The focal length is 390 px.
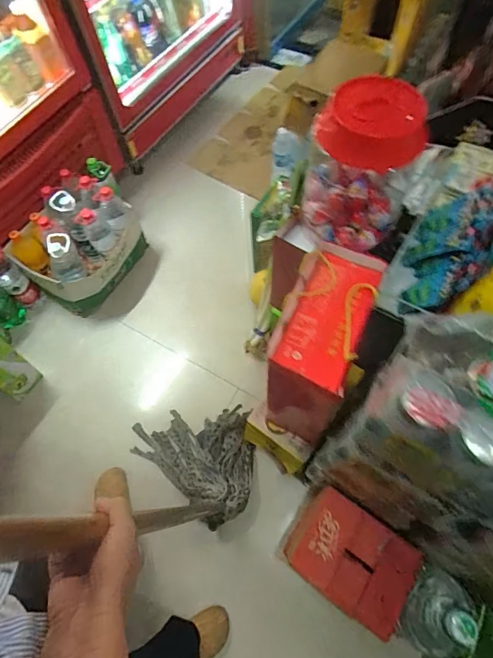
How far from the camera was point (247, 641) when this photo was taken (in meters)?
1.030

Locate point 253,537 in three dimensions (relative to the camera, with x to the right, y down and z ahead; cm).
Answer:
(1.9, 61.6, 115.0)

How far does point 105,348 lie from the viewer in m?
1.371

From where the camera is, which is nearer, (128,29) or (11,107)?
(11,107)

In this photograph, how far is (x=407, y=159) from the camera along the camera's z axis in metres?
0.676

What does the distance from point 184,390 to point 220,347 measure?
217mm

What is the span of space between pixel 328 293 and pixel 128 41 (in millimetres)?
1343

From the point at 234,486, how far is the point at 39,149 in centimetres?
118.9

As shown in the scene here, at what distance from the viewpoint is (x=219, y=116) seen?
5.747 feet

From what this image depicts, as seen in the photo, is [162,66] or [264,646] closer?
[264,646]

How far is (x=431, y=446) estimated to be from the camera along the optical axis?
41.2 cm

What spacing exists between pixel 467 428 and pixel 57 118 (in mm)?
1427

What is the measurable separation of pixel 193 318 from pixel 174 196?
0.567 metres

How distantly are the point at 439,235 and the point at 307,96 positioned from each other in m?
0.538

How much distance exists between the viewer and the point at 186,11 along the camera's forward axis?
64.29 inches

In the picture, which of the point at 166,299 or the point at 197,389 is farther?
the point at 166,299

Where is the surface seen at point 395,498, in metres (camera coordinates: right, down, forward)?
(0.236, 0.269, 0.616)

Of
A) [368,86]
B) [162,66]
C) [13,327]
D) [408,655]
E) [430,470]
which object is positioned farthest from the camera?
[162,66]

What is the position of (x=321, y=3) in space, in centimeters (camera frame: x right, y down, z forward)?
(44.0, -190.3, 227.4)

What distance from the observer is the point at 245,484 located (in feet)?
3.487

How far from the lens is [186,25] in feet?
5.384

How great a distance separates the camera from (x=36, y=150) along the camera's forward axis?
121.5 centimetres

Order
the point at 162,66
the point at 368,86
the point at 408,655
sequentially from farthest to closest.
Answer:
the point at 162,66 → the point at 408,655 → the point at 368,86
